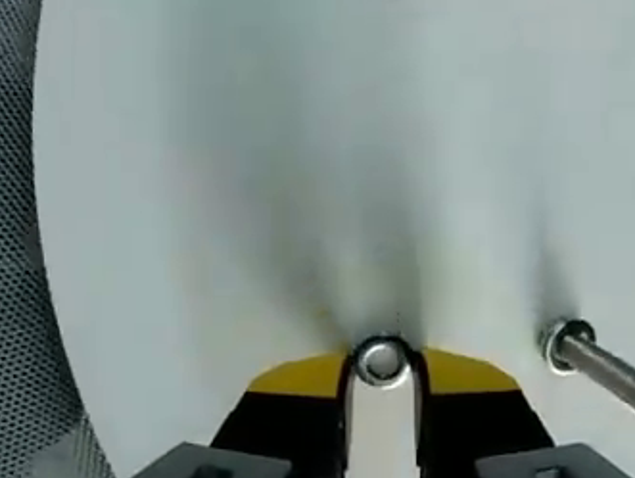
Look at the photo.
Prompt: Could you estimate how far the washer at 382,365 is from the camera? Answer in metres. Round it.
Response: The washer at 382,365 lies at roughly 0.13 metres from the camera.

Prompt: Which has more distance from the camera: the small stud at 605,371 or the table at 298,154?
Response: Between the table at 298,154 and the small stud at 605,371, the more distant from the lens is the table.

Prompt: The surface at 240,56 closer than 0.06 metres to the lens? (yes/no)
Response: No.

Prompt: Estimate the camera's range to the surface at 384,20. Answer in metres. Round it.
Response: The distance from the camera to the surface at 384,20 is 0.12 metres.

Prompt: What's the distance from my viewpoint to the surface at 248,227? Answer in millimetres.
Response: The distance between the lens and the surface at 248,227 is 131 millimetres.

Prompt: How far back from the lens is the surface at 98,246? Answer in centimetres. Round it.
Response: Relative to the camera, the surface at 98,246 sits at a depth of 14 centimetres.

